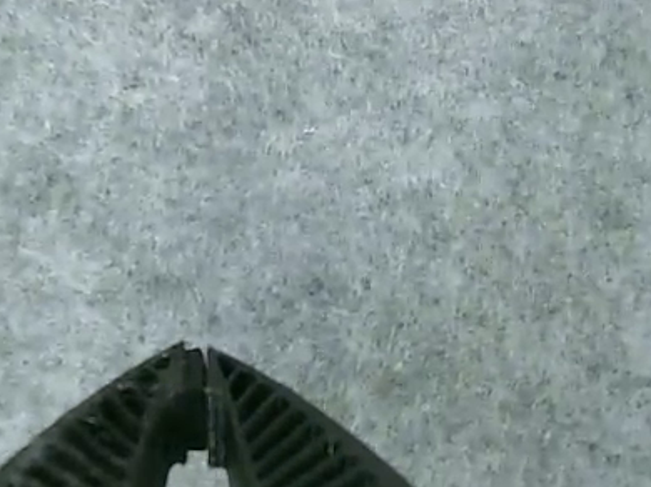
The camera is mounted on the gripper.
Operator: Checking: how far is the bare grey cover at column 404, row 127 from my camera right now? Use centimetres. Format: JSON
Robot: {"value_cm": 17.7}
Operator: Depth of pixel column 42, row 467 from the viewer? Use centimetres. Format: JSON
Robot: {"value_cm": 9.5}
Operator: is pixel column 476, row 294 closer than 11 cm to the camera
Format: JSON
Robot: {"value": false}
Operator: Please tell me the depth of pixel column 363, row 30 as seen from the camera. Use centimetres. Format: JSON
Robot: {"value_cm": 17.8}
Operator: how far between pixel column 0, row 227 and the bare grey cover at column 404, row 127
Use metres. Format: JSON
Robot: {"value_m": 0.092}
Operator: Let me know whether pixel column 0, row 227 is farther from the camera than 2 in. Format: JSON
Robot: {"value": true}
